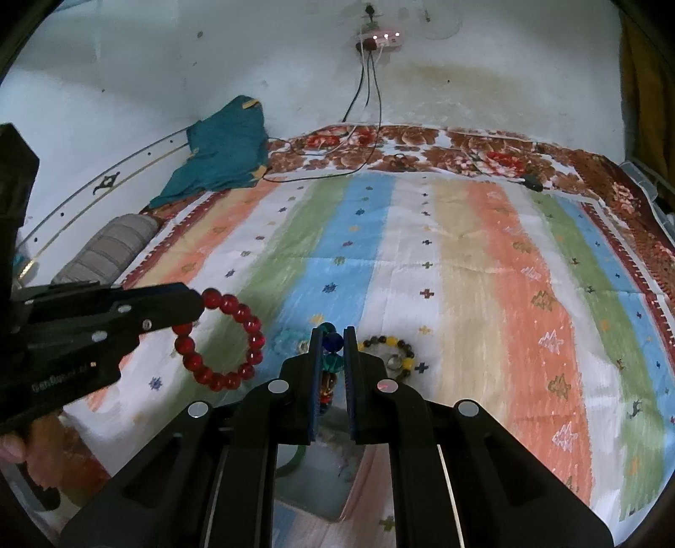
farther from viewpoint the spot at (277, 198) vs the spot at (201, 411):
spot at (277, 198)
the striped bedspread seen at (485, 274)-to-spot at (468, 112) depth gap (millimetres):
388
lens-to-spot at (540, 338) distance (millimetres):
258
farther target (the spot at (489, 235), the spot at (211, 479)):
spot at (489, 235)
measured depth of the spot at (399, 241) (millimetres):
447
